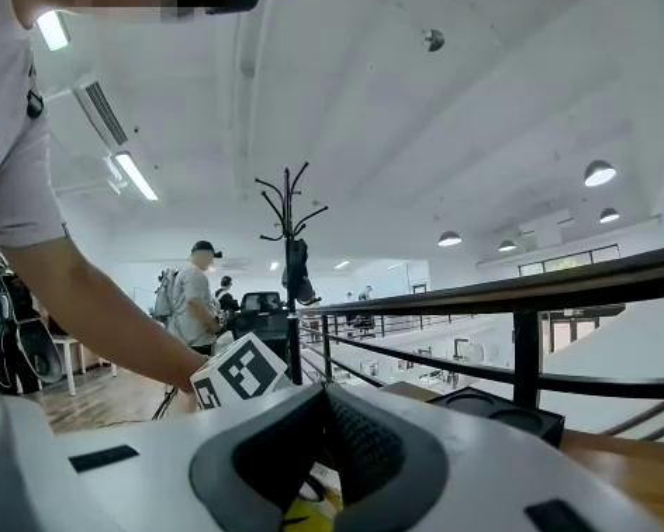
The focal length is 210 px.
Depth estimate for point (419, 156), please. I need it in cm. ~419 centimeters.
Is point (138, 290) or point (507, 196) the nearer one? Point (138, 290).
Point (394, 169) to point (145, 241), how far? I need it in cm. ~607 centimeters.
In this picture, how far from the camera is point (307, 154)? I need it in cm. ~395 centimeters.
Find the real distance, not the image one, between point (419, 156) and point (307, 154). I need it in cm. ~241 centimeters.
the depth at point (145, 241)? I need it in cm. ~398 centimeters.
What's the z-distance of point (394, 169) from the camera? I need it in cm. ~461 centimeters.
